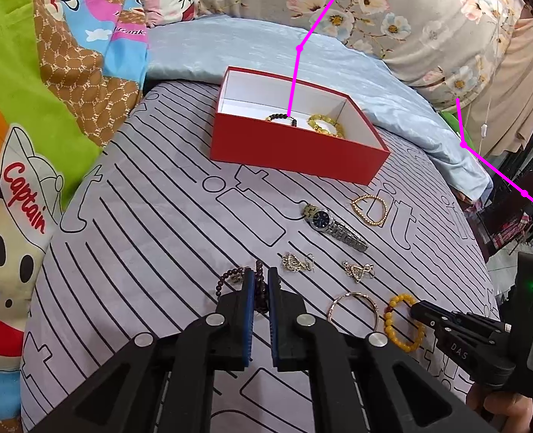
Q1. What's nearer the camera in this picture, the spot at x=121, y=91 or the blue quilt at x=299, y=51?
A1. The spot at x=121, y=91.

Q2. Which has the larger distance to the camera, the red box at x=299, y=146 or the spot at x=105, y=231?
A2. The red box at x=299, y=146.

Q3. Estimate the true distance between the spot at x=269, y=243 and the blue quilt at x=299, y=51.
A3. Approx. 73.2 cm.

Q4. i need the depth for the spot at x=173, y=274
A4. Approx. 18.0 cm.

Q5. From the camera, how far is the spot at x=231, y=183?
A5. Approx. 25.6 cm.

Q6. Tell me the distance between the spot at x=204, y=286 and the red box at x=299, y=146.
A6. Approx. 18.2 cm.

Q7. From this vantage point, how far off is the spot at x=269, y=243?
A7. Approx. 22.4 cm.

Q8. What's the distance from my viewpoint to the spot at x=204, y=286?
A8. Approx. 18.3 cm.

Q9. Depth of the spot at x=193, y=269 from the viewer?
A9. Approx. 18.9 cm.

